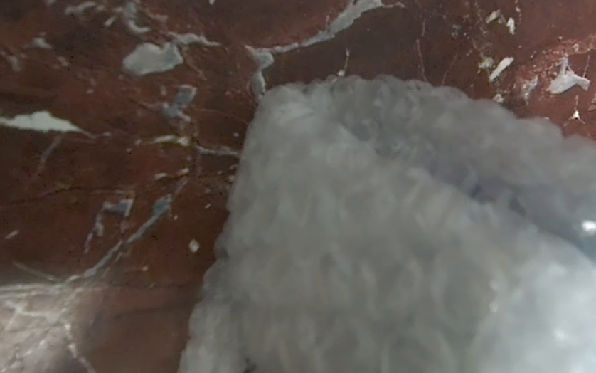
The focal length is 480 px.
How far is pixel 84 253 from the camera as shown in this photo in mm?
123

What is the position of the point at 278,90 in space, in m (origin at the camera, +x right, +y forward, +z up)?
(-0.005, 0.126, 0.025)

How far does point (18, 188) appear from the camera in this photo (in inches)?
4.41

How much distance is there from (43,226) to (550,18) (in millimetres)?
174

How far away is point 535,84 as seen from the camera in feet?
0.567

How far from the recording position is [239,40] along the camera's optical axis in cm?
12.1

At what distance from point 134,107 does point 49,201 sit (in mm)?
27

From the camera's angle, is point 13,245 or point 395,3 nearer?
point 13,245

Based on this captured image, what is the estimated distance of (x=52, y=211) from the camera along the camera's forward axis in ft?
0.382

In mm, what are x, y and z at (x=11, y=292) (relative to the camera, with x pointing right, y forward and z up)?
(-64, 118, -21)

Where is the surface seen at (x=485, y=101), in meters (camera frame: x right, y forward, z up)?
(0.068, 0.165, 0.029)

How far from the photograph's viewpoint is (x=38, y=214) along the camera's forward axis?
115 millimetres

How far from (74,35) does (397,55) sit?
8.9 centimetres

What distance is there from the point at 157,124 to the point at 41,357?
0.059m

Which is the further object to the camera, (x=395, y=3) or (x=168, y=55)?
(x=395, y=3)

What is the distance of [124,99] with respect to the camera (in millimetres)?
115

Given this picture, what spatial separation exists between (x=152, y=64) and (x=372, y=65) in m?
0.063

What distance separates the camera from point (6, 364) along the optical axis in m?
0.123

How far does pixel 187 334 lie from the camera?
0.141 metres

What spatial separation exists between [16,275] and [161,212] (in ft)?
0.108
